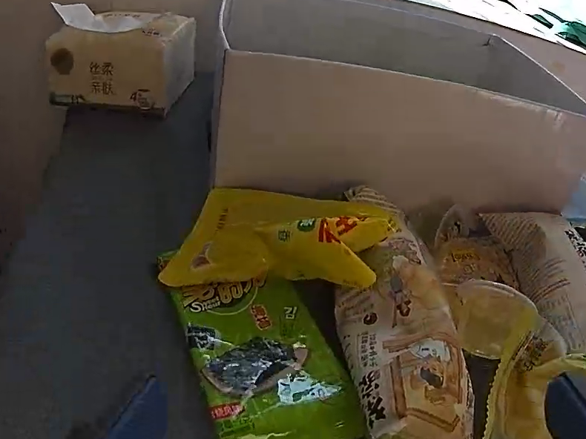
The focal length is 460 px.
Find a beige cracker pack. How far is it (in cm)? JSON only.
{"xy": [407, 360], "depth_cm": 19.6}
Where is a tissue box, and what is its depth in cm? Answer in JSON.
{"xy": [122, 71], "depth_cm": 35.2}
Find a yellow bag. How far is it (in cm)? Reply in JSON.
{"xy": [281, 242], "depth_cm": 22.5}
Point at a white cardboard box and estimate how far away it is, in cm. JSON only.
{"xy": [392, 130], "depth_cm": 28.6}
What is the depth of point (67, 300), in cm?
22.3
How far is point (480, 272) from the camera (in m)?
0.29
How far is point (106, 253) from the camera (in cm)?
25.5
